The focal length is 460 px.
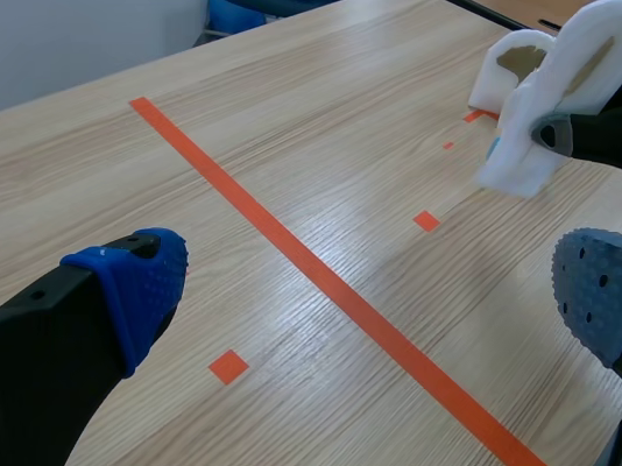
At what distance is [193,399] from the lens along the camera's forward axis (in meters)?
0.305

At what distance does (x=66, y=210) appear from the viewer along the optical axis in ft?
1.339

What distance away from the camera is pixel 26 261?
1.218 ft

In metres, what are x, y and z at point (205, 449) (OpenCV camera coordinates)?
(-0.065, 0.133, 0.284)

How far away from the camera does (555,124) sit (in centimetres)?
26.5

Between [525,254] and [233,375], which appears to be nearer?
[233,375]

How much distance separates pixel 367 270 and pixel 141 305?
292 mm

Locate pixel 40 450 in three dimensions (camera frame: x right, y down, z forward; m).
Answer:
(-0.042, 0.034, 0.074)

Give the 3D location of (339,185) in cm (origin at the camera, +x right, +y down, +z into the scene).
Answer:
(2.8, -4.6, 44.3)

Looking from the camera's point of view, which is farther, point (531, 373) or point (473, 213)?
point (473, 213)

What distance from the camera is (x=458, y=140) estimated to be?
1.644 ft

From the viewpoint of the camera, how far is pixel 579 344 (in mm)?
339

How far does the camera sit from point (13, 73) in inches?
38.56

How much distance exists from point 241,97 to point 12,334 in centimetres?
49.8

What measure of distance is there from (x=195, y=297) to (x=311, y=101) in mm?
284

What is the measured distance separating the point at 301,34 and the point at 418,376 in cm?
50.6

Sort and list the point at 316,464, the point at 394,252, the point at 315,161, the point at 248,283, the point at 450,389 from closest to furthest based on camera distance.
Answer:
the point at 316,464
the point at 450,389
the point at 248,283
the point at 394,252
the point at 315,161

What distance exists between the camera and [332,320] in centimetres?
34.6

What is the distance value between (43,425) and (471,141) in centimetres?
49.8

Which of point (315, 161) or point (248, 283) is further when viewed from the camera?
point (315, 161)

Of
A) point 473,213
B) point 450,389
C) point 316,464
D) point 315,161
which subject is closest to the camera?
point 316,464

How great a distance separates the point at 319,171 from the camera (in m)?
0.456

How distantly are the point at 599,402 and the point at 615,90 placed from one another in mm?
212
